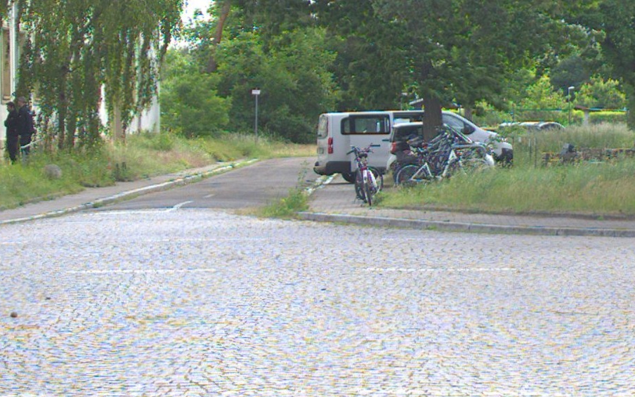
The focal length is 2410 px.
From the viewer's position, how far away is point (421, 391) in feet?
44.8

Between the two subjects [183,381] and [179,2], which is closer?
[183,381]

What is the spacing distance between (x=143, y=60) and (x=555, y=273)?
4183cm

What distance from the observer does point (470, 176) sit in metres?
46.2

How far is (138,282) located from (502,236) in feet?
29.6

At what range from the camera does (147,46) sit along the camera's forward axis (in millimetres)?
64936

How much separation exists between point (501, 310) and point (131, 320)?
295cm

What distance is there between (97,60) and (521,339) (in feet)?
160

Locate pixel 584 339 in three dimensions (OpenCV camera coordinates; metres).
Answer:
(1.84, 0.97, 16.52)

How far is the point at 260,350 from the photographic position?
15.9 m

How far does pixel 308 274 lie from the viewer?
2366cm

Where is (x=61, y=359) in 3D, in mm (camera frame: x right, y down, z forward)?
(-1652, 1033, 15683)

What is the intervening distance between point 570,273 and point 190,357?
8665mm

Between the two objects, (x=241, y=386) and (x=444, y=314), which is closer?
(x=241, y=386)

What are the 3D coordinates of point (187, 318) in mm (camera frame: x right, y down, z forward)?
(-990, 915, 18521)

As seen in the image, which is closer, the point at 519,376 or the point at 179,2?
the point at 519,376

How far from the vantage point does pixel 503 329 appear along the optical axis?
57.0ft

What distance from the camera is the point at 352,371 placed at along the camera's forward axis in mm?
14478

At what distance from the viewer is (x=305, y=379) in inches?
554

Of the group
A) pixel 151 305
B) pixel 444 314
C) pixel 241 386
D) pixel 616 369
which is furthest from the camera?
pixel 151 305

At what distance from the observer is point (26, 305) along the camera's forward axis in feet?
67.2

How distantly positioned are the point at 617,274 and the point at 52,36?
140ft

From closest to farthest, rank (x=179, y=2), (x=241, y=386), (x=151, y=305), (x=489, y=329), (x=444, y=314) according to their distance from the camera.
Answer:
(x=241, y=386) → (x=489, y=329) → (x=444, y=314) → (x=151, y=305) → (x=179, y=2)
